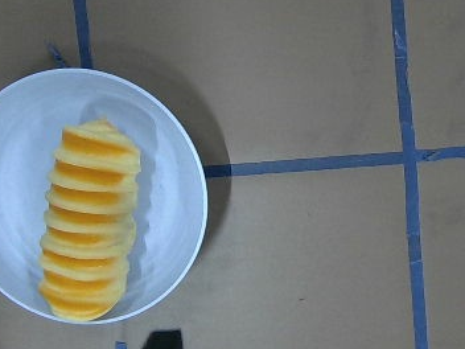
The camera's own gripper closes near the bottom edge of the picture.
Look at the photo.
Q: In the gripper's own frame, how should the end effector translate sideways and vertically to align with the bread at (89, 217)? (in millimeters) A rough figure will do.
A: 183 to the left, 46 down
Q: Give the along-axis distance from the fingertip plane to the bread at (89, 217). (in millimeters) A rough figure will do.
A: 286
